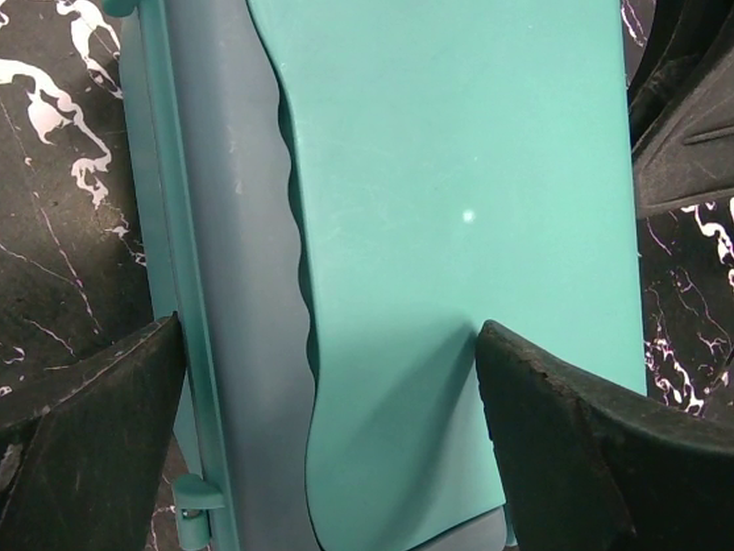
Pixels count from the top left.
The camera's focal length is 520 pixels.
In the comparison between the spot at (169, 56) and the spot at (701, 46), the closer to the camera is the spot at (169, 56).
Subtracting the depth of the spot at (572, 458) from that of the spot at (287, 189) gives 3.1 centimeters.
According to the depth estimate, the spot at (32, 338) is 22.5 centimeters from the camera.
